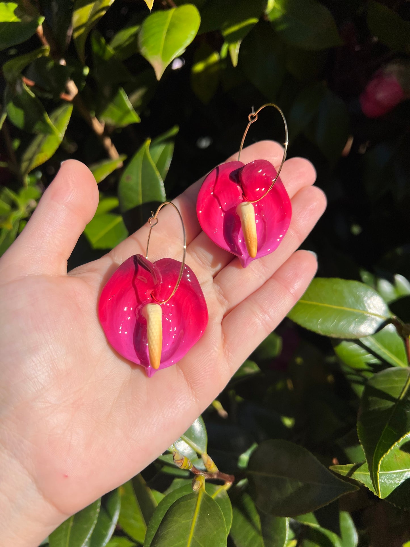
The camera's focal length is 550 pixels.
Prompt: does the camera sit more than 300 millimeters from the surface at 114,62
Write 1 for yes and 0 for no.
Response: 0

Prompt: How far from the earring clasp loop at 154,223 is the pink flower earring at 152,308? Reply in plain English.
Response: Best guess: 46 millimeters.

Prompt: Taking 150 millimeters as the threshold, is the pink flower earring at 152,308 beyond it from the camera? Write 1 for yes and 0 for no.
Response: 1

